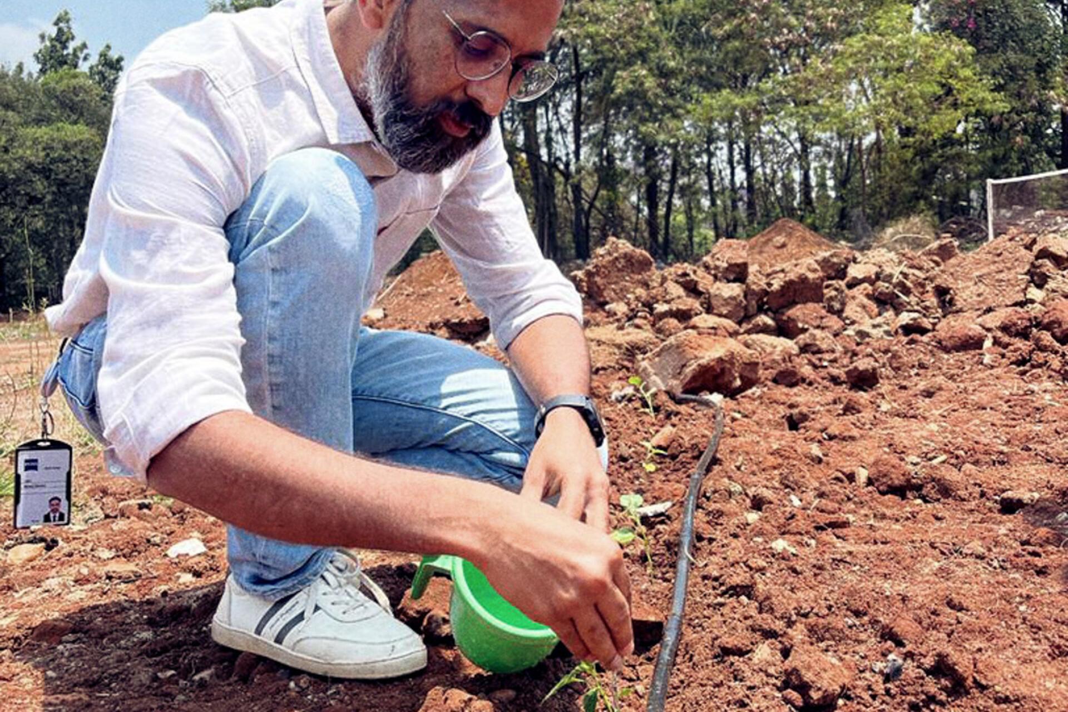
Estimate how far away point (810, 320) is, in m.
4.426
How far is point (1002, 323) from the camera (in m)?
3.938
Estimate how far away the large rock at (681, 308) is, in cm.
455.1
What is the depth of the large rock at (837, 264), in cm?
495.3
